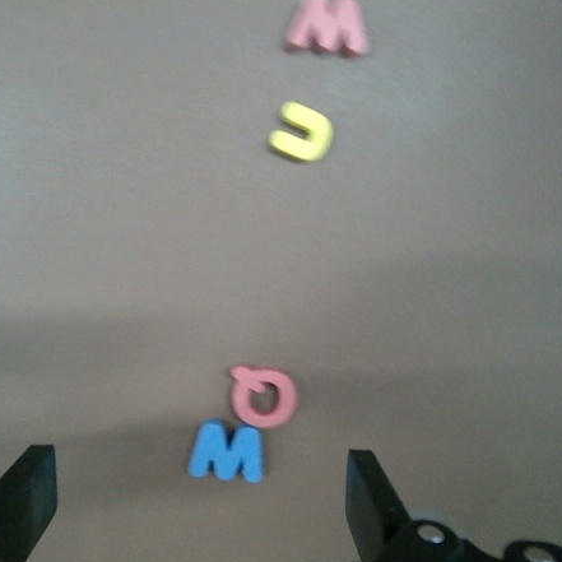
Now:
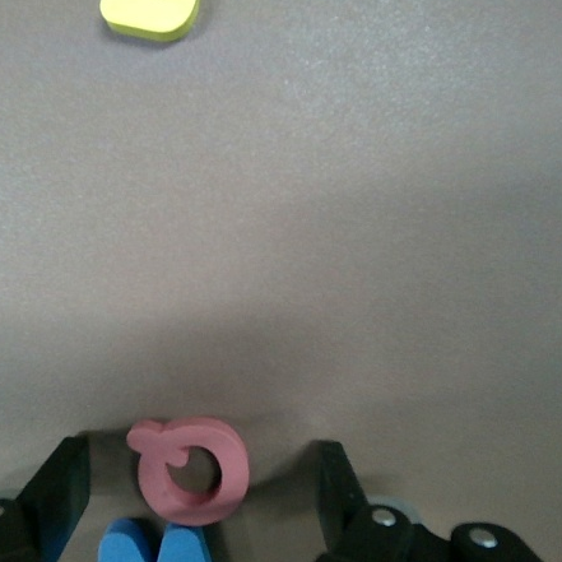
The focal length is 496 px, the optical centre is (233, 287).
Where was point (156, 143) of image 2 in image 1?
[282, 213]
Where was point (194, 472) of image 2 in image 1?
[264, 396]
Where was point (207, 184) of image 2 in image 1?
[304, 240]
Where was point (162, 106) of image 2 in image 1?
[290, 194]
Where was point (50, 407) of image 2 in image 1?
[189, 346]
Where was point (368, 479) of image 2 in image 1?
[357, 418]
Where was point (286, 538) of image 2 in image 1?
[304, 444]
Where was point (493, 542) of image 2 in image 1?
on the gripper
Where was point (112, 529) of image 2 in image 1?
[211, 422]
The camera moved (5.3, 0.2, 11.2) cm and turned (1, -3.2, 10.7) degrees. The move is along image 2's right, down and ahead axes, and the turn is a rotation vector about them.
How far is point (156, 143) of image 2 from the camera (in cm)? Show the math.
Same point in image 1: (282, 213)
Lens distortion: small
With the camera's turn undone = (282, 213) rotated by (-1, 3.2, -10.7) degrees = (296, 211)
Parallax in x = 296 - 156 = 140 px
Pixels from centre = 296 - 233 = 63 px
Depth = (focal length * move right - pixels from centre * move ahead) / parallax = (496 * 5.3 - 63 * 11.2) / 140 = (2628.8 - 705.6) / 140 = 1923.2 / 140 = 13.7 cm
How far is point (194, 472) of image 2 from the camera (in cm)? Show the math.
Same point in image 1: (264, 396)
Lens distortion: small
With the camera's turn undone = (264, 396) rotated by (-1, 3.2, -10.7) degrees = (313, 395)
Parallax in x = 313 - 194 = 119 px
Pixels from centre = 313 - 233 = 80 px
Depth = (focal length * move right - pixels from centre * move ahead) / parallax = (496 * 5.3 - 80 * 11.2) / 119 = (2628.8 - 896) / 119 = 1732.8 / 119 = 14.6 cm
